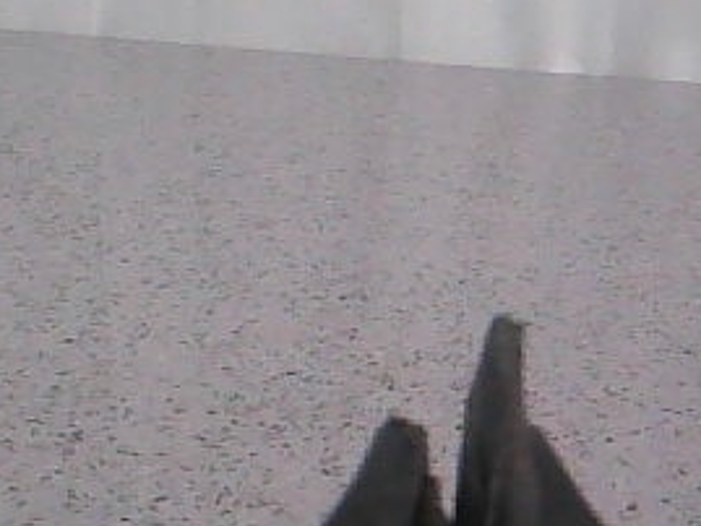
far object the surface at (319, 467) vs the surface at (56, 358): The surface at (56, 358).
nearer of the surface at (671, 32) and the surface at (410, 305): The surface at (410, 305).
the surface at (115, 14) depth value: 765 millimetres.
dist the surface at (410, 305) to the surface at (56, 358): 113 millimetres.
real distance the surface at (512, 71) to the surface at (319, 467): 477 millimetres.
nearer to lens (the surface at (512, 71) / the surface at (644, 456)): The surface at (644, 456).
